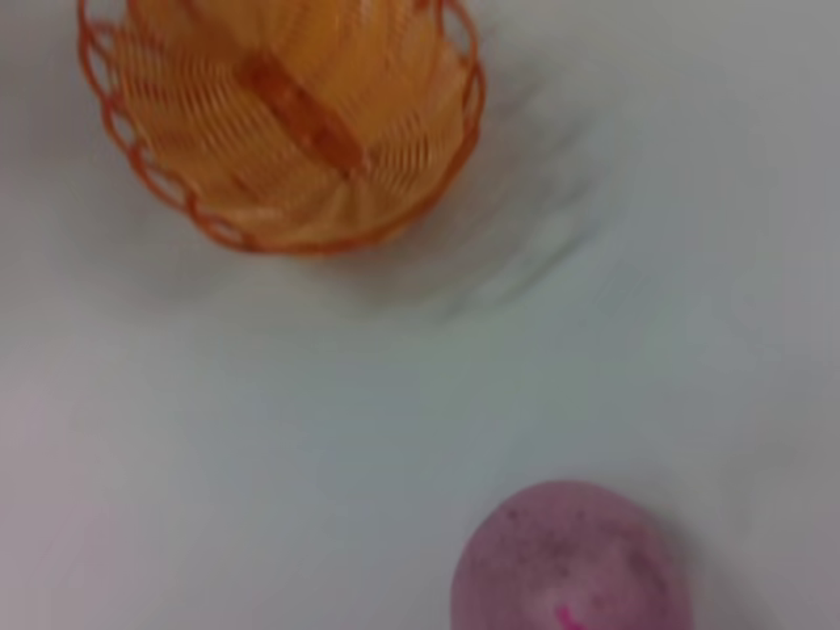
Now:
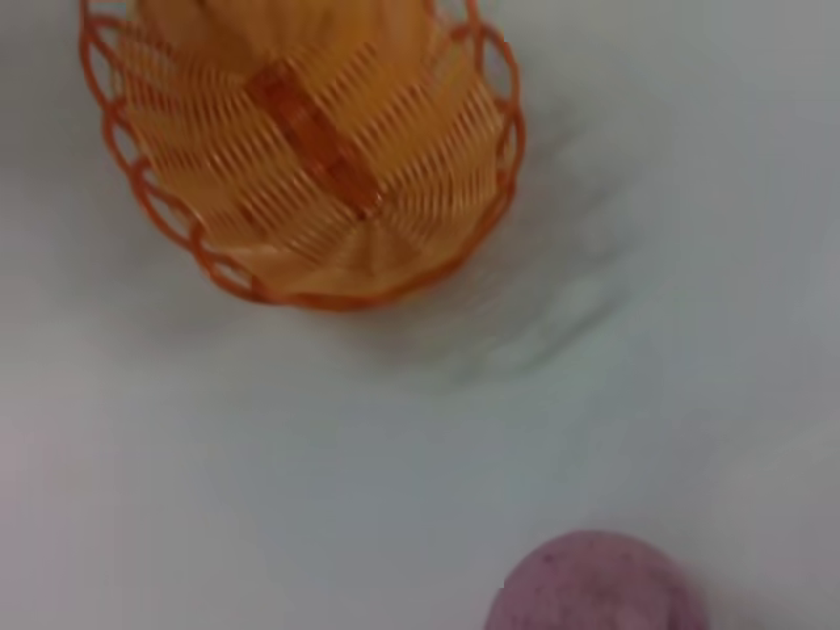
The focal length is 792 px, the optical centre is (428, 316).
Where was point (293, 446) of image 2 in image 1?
[289, 388]
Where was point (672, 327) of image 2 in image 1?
[639, 252]
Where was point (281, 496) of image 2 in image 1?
[281, 433]
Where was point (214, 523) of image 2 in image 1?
[220, 461]
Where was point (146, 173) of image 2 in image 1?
[143, 152]
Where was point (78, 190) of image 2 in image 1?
[80, 171]
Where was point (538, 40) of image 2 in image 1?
out of view
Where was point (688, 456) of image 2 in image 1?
[659, 368]
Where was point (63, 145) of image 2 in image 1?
[64, 130]
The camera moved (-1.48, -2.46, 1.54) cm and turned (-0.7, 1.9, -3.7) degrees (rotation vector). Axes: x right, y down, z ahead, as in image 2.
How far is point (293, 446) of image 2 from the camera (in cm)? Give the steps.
In image 1: (289, 388)
Lens distortion: small
Without the rotation = (289, 388) rotated by (0.7, -1.9, 3.7) degrees = (258, 369)
Disparity in y = 369 − 446 = -77 px
Pixels from centre = 369 − 316 = 53 px
Depth = (focal length × move down − pixels from centre × move ahead) / disparity = (792 × (-2.46) − 53 × 1.54) / (-77) = (-1948.32 − 81.62) / (-77) = -2029.94 / (-77) = 26.4 cm
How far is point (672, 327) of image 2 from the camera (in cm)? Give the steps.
In image 1: (639, 252)
Lens distortion: small
Without the rotation = (639, 252) rotated by (0.7, -1.9, 3.7) degrees = (615, 256)
Disparity in y = 256 − 327 = -71 px
Pixels from centre = 256 − 316 = -60 px
Depth = (focal length × move down − pixels from centre × move ahead) / disparity = (792 × (-2.46) − (-60) × 1.54) / (-71) = (-1948.32 − (-92.4)) / (-71) = -1855.92 / (-71) = 26.1 cm
